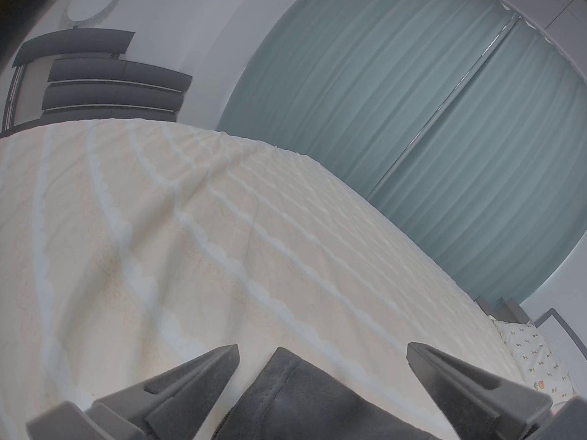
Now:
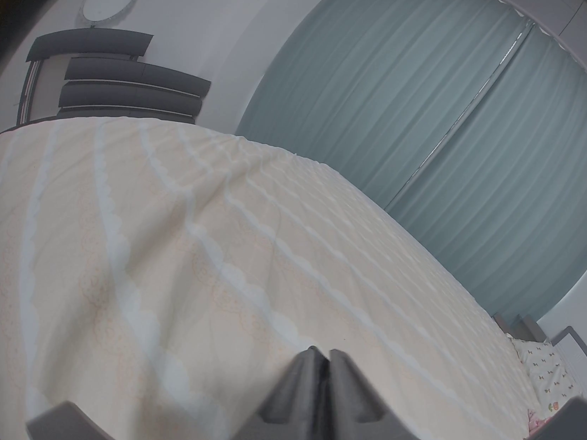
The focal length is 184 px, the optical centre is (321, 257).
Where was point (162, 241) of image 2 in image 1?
[156, 226]
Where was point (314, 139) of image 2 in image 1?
[296, 131]
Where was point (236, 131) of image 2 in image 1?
[217, 126]
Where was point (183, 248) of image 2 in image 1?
[174, 231]
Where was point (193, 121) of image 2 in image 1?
[175, 116]
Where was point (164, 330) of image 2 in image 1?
[161, 292]
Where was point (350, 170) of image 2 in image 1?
[332, 160]
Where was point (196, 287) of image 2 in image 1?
[186, 260]
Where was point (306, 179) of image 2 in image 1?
[285, 171]
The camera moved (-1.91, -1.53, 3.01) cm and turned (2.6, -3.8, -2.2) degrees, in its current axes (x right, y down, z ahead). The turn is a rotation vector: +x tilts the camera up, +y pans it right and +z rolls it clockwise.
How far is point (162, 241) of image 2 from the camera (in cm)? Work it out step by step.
Match in image 1: (156, 226)
Lens distortion: too large to triangulate
Estimated depth: about 11.0 cm
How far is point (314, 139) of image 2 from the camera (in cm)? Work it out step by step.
Match in image 1: (296, 131)
Lens distortion: too large to triangulate
Estimated depth: about 134.7 cm
